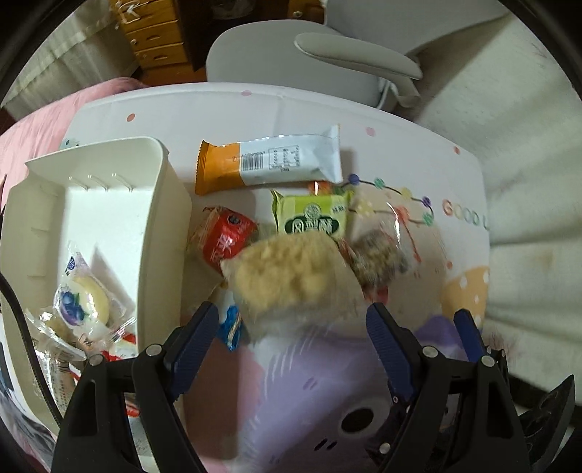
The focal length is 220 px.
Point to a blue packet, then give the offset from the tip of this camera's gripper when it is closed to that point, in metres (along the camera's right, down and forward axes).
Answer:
(229, 324), offset (-0.047, 0.026, 0.033)

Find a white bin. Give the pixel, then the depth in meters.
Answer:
[160,218], 0.124 meters

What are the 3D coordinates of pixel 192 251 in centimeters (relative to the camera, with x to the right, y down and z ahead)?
(-8.0, 0.4, 17.4)

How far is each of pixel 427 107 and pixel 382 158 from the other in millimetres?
306

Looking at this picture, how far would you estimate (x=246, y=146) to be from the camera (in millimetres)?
168

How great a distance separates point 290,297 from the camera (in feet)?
0.442

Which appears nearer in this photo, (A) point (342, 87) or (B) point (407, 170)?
(B) point (407, 170)

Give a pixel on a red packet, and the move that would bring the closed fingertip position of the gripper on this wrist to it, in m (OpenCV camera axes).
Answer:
[226,237], offset (-0.047, -0.042, 0.030)

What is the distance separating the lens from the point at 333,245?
0.155 metres

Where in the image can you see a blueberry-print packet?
[80,302]

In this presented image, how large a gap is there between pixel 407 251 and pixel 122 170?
27.7cm

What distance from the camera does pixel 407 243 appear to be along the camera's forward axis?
0.685ft

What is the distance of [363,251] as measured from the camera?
0.175 metres

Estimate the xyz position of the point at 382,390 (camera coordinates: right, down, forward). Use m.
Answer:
(0.100, 0.155, 0.191)

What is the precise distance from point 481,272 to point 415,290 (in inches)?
5.11

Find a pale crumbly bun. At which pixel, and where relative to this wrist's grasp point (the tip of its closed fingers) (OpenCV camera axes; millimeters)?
[295, 280], offset (4, -14, 7)

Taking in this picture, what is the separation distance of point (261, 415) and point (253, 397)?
2.5cm

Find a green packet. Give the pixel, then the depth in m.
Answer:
(313, 218), 0.177 m

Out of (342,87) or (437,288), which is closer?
(437,288)

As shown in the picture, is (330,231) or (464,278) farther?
(464,278)

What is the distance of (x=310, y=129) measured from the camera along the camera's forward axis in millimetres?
209

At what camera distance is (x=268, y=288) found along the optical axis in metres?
0.131

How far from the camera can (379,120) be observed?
0.221 m
